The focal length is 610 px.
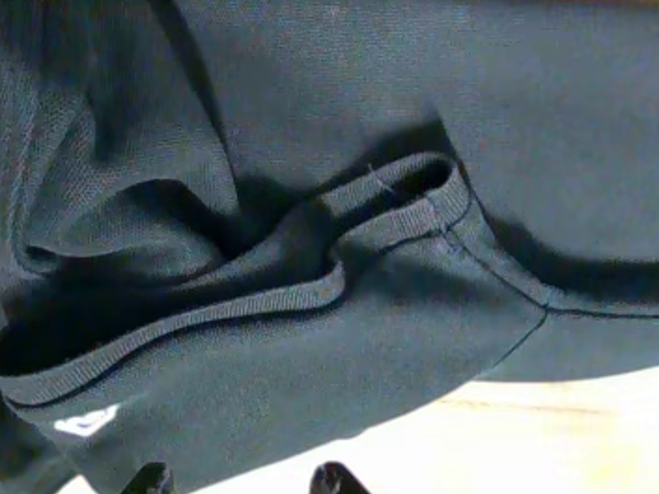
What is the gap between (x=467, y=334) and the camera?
0.203 metres

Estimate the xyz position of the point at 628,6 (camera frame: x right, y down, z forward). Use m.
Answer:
(0.096, -0.078, 0.215)

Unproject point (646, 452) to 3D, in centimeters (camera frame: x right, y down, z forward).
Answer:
(17.7, 11.7, 36.2)

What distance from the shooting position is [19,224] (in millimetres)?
134

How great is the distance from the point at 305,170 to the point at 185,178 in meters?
0.043

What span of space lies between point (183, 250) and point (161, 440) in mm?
65

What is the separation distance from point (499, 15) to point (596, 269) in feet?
0.343

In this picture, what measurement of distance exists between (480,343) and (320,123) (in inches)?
3.50

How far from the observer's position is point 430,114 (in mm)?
199

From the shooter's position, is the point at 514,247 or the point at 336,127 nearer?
the point at 336,127

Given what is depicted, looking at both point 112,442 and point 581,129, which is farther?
point 581,129

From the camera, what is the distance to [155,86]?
5.72 inches

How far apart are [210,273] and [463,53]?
0.344ft

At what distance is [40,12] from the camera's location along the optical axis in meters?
0.127

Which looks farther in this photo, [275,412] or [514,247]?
[514,247]

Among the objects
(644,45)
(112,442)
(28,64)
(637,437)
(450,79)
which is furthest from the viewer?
(637,437)

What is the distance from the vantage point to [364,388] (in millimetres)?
196

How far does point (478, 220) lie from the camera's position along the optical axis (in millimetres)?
202

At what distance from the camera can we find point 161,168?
0.146 m

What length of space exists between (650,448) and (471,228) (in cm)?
24.3

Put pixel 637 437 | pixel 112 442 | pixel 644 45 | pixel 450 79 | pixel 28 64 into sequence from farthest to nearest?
pixel 637 437 > pixel 644 45 > pixel 450 79 > pixel 112 442 > pixel 28 64

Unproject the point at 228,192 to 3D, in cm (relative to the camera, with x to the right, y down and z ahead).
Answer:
(-2.8, -1.5, 16.4)

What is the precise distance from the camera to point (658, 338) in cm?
26.0
